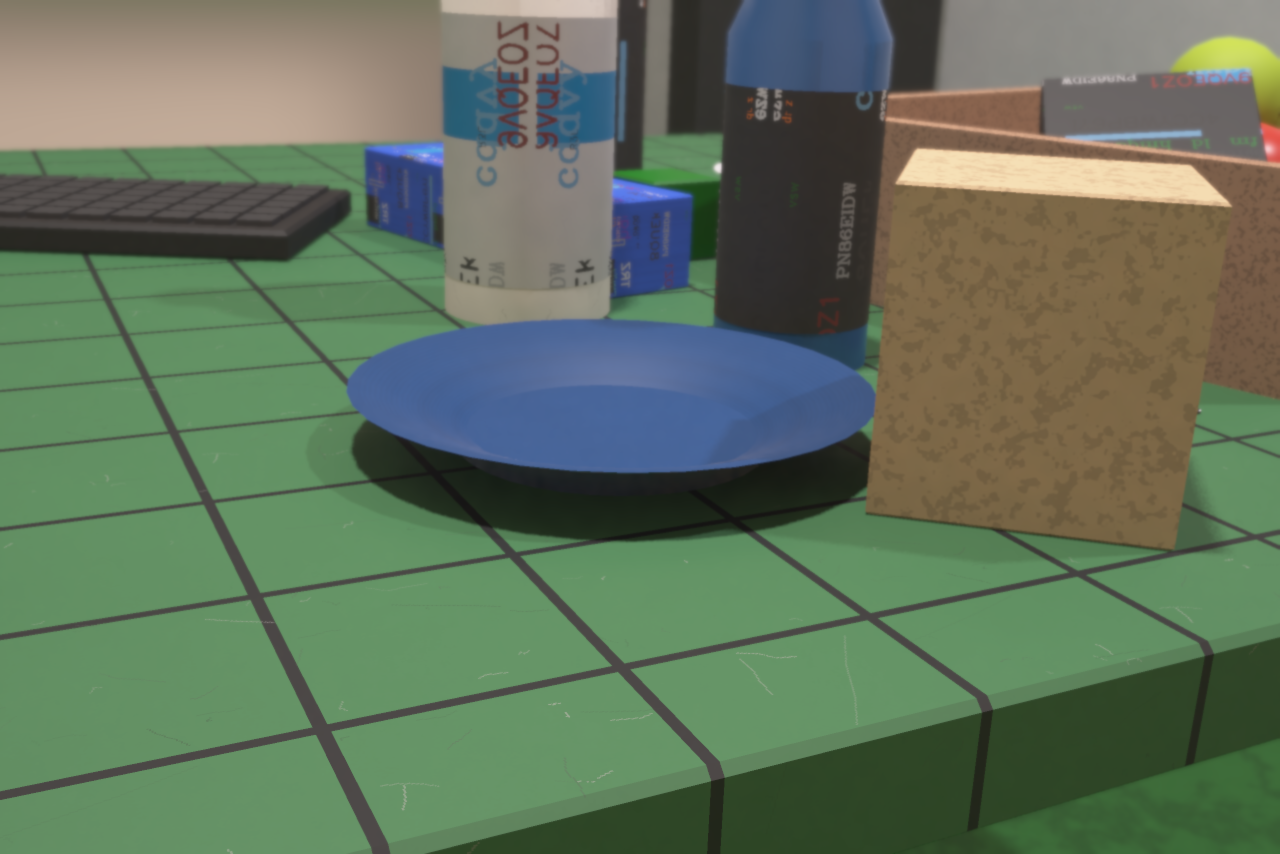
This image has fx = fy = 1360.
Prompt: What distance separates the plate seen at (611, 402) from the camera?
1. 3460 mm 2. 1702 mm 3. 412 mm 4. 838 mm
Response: 3

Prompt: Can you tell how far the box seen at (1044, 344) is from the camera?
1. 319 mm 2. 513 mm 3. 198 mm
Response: 1

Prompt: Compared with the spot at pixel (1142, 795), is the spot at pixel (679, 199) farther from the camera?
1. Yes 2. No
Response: 2

